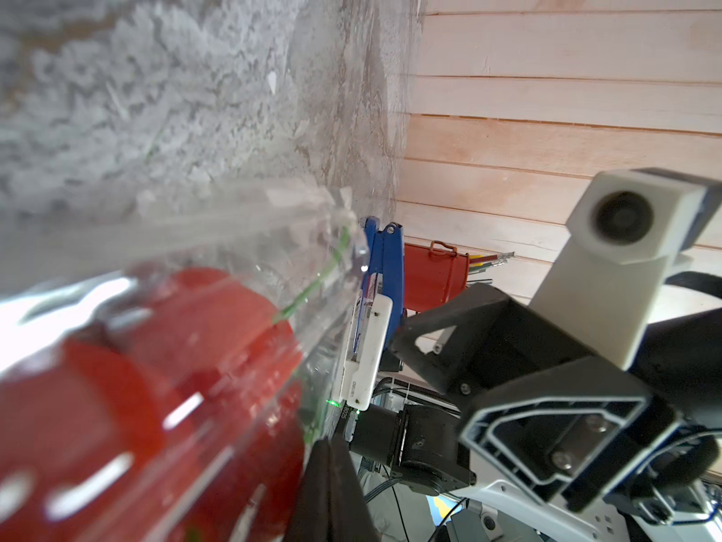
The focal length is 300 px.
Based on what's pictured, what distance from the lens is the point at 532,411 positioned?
0.128 m

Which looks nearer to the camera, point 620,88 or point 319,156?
point 319,156

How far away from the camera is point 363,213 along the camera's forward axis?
0.266 meters

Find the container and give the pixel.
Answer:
(233,225)

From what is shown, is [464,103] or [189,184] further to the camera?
[464,103]

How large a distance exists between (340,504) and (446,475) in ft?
1.123

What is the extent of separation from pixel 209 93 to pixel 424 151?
499mm

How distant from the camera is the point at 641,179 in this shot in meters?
0.141

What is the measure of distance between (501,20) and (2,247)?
1.824ft

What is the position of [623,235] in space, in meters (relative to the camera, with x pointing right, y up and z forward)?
(0.113, 0.014, 0.145)

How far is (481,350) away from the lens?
19.1 cm

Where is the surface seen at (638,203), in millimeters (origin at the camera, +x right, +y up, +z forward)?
(115, 26, 141)

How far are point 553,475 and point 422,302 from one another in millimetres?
286

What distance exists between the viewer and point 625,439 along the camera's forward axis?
149mm

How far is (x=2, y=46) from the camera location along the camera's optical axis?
0.119 feet

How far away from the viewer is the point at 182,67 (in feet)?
0.211

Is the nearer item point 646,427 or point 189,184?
point 189,184

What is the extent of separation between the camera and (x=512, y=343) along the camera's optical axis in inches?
7.07
